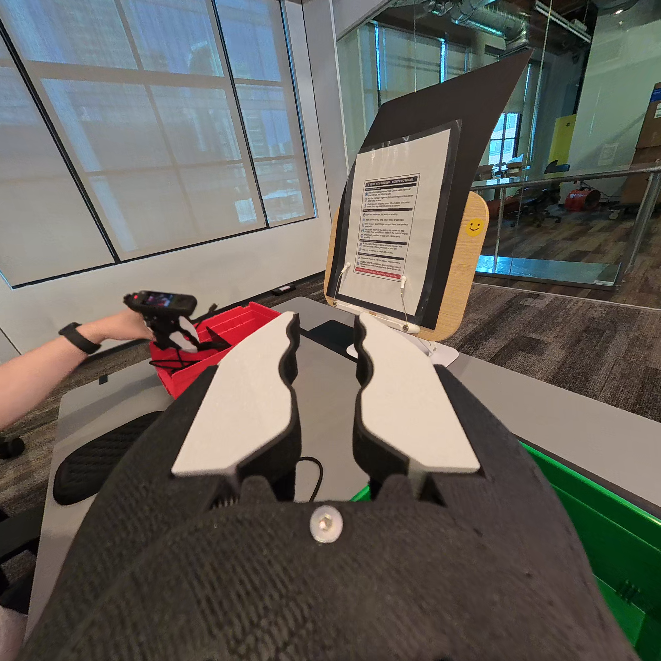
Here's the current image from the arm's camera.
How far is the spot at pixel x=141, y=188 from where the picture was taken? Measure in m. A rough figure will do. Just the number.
2.5

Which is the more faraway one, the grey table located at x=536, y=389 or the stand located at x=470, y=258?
grey table

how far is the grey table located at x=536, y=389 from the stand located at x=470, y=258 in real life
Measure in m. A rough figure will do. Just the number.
0.3

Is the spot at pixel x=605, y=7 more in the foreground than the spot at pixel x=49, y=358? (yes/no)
No.

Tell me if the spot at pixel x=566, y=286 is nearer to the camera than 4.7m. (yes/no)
Yes.

